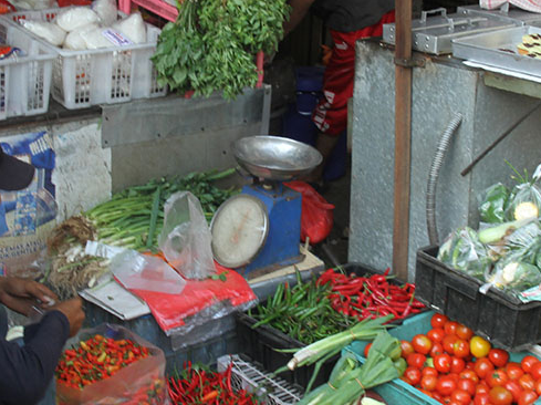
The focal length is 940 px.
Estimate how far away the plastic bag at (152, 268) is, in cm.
381.2
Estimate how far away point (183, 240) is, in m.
3.871
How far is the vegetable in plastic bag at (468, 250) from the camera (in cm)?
366.0
